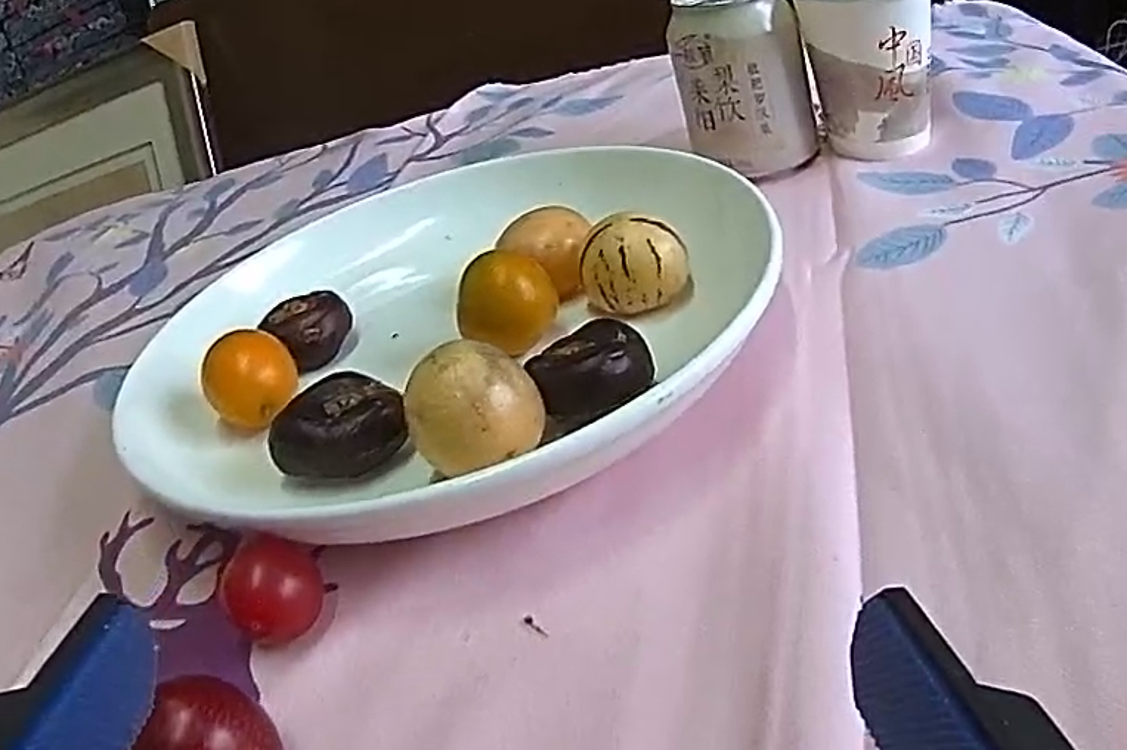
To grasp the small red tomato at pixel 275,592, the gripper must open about 29 millimetres.
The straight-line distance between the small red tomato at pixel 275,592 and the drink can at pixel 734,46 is 306 millimetres.
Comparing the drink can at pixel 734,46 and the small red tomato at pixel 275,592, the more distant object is the drink can.
